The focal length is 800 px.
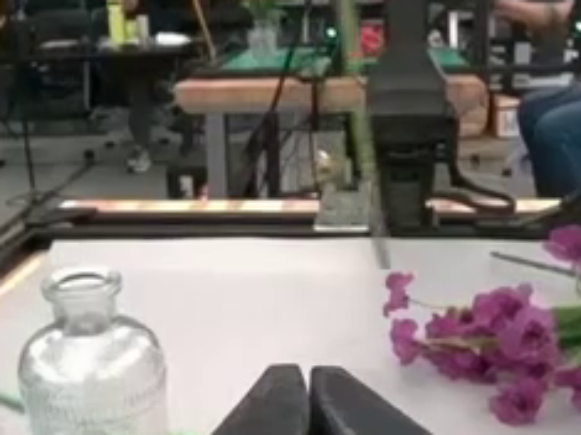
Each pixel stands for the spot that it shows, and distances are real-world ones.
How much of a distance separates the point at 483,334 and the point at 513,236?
0.951 ft

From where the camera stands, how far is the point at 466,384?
505 millimetres

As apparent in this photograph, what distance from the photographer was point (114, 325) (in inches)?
13.72

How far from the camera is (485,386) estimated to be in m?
0.50

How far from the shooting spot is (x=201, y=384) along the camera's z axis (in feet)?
1.67

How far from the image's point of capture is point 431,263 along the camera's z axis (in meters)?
0.71

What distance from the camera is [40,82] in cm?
477.3

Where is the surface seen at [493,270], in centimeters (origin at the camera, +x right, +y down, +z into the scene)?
(16.9, 4.6, 68.6)

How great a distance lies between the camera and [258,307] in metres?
0.63

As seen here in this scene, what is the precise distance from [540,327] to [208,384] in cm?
20.4

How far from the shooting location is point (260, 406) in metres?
0.09

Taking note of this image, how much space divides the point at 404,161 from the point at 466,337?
29.1 cm

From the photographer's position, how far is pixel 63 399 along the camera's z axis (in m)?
0.33

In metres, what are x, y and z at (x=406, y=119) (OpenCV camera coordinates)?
(0.102, -0.086, 0.732)

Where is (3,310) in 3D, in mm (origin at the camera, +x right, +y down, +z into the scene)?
(-235, 76, 636)

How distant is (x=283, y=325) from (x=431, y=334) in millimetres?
117
